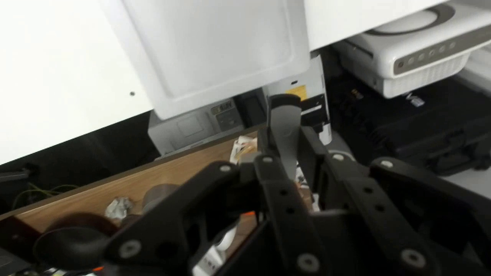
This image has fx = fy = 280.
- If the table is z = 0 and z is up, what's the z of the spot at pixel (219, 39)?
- roughly 163 millimeters
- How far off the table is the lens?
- roughly 449 millimeters
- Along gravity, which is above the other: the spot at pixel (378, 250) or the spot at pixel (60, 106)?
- the spot at pixel (378, 250)
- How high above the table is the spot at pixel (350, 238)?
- roughly 404 millimeters
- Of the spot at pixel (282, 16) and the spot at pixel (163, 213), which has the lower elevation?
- the spot at pixel (282, 16)
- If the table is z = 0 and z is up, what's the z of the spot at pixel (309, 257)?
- roughly 413 millimeters
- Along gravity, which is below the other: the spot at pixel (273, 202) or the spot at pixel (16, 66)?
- the spot at pixel (16, 66)
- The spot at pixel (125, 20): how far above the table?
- roughly 165 millimeters
